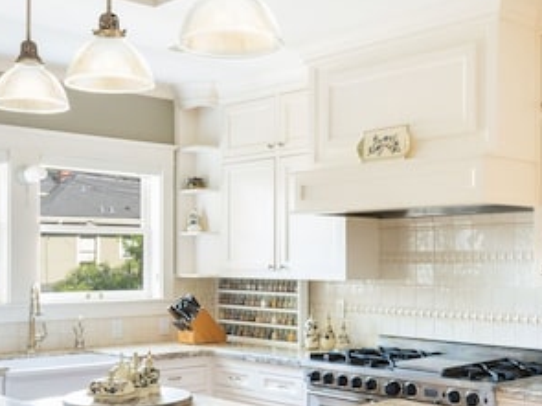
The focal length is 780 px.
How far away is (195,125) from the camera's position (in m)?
5.43

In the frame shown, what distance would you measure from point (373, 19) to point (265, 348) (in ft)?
7.16

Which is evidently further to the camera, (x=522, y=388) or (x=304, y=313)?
(x=304, y=313)

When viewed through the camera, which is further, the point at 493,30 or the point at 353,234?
the point at 353,234

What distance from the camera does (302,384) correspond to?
4.19 m

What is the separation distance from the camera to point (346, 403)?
3.79 meters

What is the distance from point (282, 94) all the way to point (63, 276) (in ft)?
5.73

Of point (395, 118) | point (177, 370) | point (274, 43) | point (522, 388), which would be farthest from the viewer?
point (177, 370)

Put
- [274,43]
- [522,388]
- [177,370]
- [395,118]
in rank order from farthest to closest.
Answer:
[177,370] > [395,118] > [522,388] > [274,43]

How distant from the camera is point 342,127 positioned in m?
4.03

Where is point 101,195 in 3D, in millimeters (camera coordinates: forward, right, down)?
(5093, -1085, -42)

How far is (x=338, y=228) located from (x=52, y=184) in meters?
1.79

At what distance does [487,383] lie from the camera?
3.26m

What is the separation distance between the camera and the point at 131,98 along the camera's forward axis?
5191 millimetres

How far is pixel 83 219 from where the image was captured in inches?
196

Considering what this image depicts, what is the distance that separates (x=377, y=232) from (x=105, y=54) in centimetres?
264

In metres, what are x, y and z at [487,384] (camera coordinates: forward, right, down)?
(3.24, 0.92, 0.77)

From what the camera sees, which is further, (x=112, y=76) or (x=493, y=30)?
(x=493, y=30)

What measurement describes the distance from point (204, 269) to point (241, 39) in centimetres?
327

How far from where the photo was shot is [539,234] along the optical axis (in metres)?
3.47

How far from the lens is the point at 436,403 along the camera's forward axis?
11.1 feet

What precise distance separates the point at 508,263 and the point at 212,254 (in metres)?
2.05

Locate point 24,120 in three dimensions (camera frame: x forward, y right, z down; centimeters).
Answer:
(468, -144, -48)
